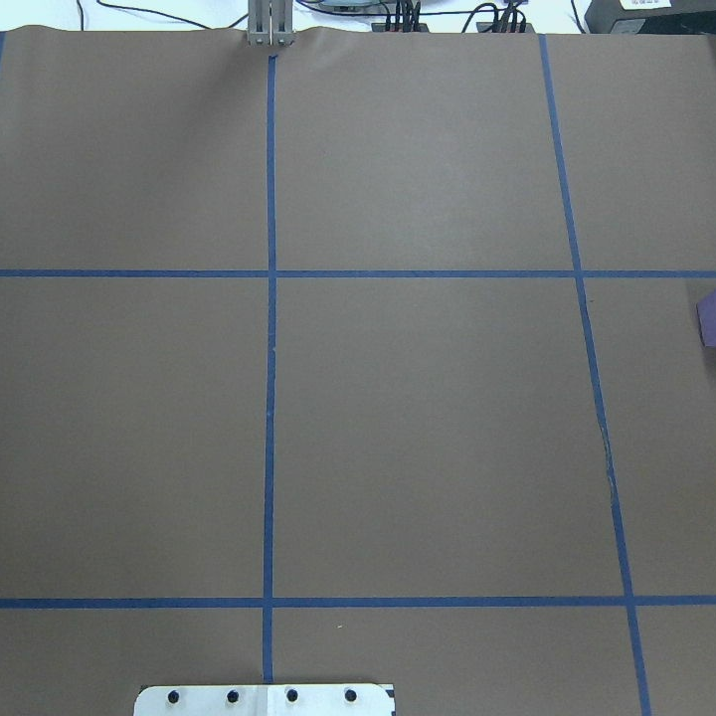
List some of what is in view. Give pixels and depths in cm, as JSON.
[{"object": "white metal base plate", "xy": [270, 700], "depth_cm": 71.0}]
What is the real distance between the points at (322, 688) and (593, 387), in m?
0.478
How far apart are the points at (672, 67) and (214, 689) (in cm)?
106.1
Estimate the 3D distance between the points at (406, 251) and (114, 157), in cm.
42.6
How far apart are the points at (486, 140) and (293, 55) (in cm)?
31.1
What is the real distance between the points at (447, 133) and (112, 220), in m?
0.486
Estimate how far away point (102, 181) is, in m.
0.944
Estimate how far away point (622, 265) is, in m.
0.908
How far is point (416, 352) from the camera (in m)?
0.864
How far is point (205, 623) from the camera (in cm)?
75.1
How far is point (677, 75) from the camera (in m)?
1.025
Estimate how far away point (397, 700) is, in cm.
72.6
